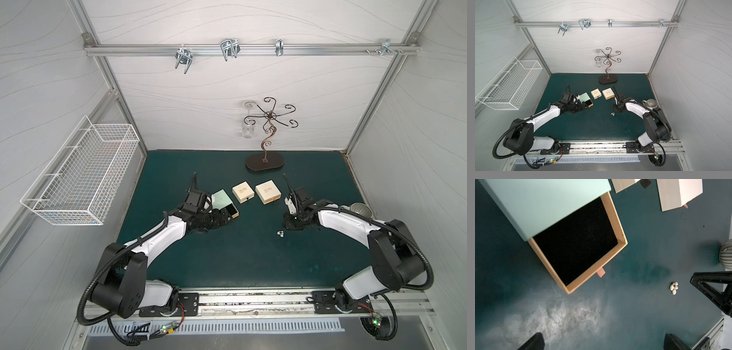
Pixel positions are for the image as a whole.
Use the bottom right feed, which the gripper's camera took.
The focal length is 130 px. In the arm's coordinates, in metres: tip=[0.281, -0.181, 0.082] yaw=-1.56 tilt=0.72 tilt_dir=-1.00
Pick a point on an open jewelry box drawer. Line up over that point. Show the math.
Open jewelry box drawer: pixel (579, 245)
Going straight down, the gripper lands at: (569, 309)
Error right in the image ≈ 0.011 m
Error up in the image ≈ 0.070 m
Image right, in the arm's axes = (cos(yaw), sin(yaw)) = (cos(-1.56), sin(-1.56)) = (0.011, -1.000)
Image up, in the arm's axes = (-sin(yaw), cos(yaw)) = (1.000, 0.011)
Move = error right × image right + error up × image up = 0.011 × (0.011, -1.000) + 0.070 × (1.000, 0.011) = (0.070, -0.010) m
New position = tip + move = (0.281, -0.181) + (0.070, -0.010) = (0.351, -0.191) m
Distance to move = √(0.070² + (-0.010)²) = 0.071 m
Already lined up (within 0.02 m)? 0.071 ≥ 0.02, so no
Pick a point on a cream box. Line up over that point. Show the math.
Cream box: pixel (681, 183)
Going straight down, the gripper lands at: (569, 309)
Error right in the image ≈ 0.170 m
Error up in the image ≈ 0.160 m
Image right, in the arm's axes = (cos(yaw), sin(yaw)) = (cos(-1.56), sin(-1.56)) = (0.011, -1.000)
Image up, in the arm's axes = (-sin(yaw), cos(yaw)) = (1.000, 0.011)
Move = error right × image right + error up × image up = 0.170 × (0.011, -1.000) + 0.160 × (1.000, 0.011) = (0.162, -0.168) m
New position = tip + move = (0.281, -0.181) + (0.162, -0.168) = (0.443, -0.349) m
Distance to move = √(0.162² + (-0.168)²) = 0.233 m
Already lined up (within 0.02 m)? 0.233 ≥ 0.02, so no
